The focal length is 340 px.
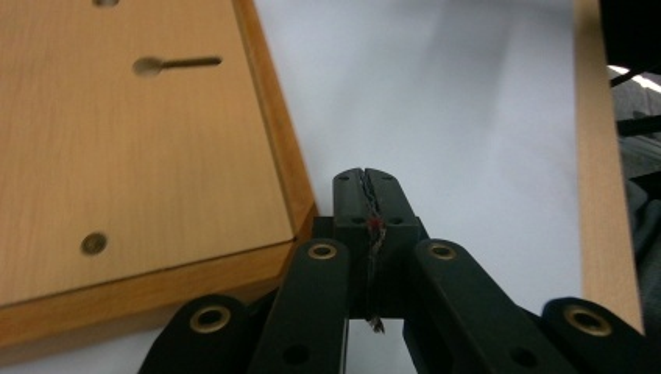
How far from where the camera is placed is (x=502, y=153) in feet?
0.49

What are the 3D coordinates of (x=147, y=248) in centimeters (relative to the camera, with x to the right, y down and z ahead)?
(-4.4, 1.5, 8.1)

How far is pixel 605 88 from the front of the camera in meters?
0.19

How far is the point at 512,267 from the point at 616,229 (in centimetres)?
5.4

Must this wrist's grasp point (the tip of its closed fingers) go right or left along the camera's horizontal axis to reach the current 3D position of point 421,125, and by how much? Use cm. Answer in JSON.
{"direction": "right", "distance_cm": 3.2}

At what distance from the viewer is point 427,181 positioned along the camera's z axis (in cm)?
13.8

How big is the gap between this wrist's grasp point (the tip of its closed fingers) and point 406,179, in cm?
3.3

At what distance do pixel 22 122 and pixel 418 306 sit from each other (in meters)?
0.12

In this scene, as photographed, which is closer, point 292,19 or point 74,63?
point 74,63

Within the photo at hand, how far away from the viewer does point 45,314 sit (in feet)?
0.24

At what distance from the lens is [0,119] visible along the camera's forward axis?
94 millimetres

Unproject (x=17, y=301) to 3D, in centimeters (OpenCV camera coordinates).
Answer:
(-6.7, 2.4, 7.2)

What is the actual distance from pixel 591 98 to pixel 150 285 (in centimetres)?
22.0

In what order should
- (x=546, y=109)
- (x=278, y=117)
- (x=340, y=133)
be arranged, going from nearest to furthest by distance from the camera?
(x=278, y=117), (x=340, y=133), (x=546, y=109)

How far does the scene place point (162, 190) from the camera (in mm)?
89

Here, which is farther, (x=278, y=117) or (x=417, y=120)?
(x=417, y=120)

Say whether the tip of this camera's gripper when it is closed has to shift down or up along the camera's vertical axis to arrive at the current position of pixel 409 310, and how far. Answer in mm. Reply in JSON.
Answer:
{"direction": "down", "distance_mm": 20}

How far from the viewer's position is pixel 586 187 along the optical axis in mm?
147

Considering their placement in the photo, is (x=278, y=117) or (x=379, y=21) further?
(x=379, y=21)

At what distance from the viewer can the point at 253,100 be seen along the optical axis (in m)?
0.11

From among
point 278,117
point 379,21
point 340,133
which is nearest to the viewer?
point 278,117

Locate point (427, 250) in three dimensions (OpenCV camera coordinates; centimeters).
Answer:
(2.0, 1.3, 6.9)

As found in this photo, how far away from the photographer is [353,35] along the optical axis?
0.18 metres

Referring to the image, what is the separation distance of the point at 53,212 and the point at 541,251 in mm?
156

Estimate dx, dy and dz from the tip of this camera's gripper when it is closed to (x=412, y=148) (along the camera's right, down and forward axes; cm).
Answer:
(2.6, -2.4, 3.2)

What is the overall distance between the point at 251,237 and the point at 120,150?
4.5 cm
